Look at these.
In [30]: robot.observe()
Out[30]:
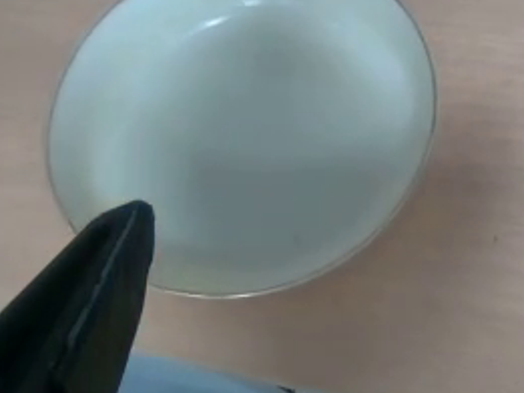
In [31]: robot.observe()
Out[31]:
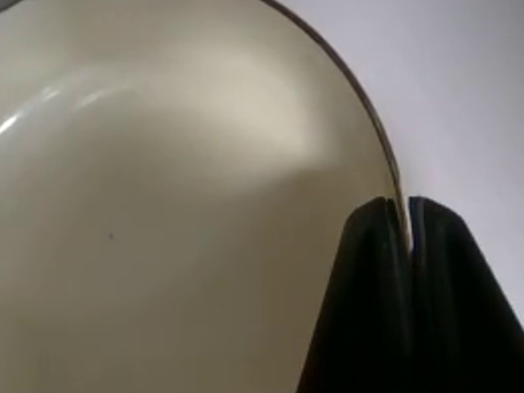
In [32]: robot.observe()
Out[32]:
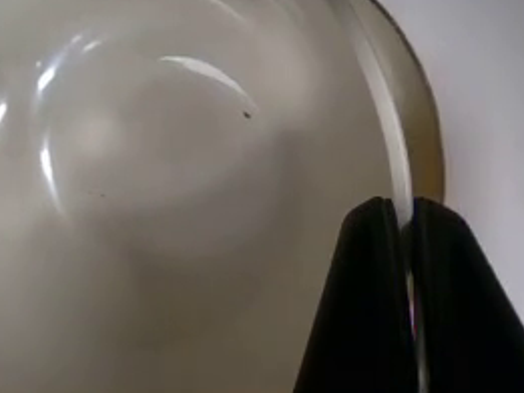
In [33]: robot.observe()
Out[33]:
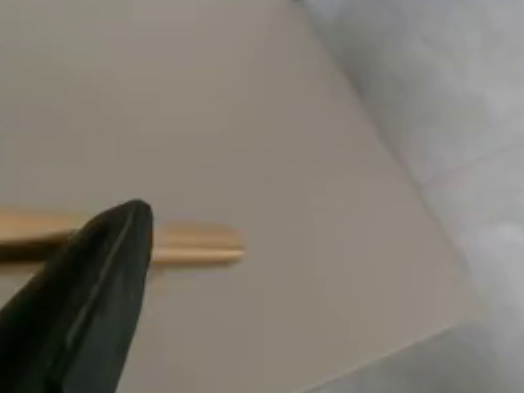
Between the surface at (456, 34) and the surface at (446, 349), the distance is 0.351 m.
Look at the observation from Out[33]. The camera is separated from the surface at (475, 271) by 0.701 m.
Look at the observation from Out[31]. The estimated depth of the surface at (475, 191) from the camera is 0.198 m.
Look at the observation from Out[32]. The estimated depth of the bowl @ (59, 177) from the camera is 0.204 m.
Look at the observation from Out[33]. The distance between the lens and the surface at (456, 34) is 0.723 m.
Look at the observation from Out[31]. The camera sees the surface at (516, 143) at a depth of 0.197 m.
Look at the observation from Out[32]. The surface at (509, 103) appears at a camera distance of 0.194 m.
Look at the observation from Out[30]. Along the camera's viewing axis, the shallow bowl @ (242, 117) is 0.271 m out.
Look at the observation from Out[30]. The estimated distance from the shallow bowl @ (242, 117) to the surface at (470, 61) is 0.094 m.
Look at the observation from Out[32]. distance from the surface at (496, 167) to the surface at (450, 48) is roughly 0.040 m
